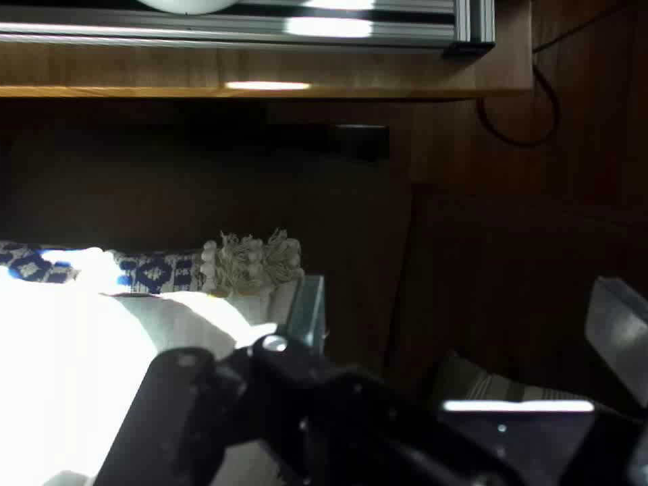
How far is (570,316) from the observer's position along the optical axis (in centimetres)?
76.2

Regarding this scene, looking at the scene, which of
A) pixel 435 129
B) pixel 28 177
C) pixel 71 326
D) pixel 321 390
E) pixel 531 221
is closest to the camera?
pixel 321 390

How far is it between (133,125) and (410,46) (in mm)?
402

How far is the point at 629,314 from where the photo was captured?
0.130 m

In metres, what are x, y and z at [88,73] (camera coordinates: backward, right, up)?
(-0.424, -0.192, 0.139)

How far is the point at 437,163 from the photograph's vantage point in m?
1.232

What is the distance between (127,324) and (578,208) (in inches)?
26.57

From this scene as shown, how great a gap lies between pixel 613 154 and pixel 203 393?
1.467m

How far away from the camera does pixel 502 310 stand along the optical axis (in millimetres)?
751

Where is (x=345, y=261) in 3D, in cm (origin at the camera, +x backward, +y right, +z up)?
(-71.4, 3.2, -2.7)

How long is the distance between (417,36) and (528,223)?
427 millimetres

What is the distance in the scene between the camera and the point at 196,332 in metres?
0.462

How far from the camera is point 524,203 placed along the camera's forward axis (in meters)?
0.756

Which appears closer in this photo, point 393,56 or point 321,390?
point 321,390

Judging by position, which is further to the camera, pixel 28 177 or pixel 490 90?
pixel 28 177

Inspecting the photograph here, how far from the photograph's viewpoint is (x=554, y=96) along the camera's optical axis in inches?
49.71

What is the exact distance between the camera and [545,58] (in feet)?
4.114

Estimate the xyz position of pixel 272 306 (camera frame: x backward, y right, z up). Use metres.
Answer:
(-0.497, -0.051, -0.063)

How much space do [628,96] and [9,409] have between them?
1.479 meters

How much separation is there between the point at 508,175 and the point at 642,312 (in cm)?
121.8

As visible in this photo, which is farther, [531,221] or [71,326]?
[531,221]

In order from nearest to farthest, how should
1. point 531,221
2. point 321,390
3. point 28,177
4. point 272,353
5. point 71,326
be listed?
point 321,390 → point 272,353 → point 71,326 → point 28,177 → point 531,221

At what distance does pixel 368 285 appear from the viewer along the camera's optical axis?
28.71 inches
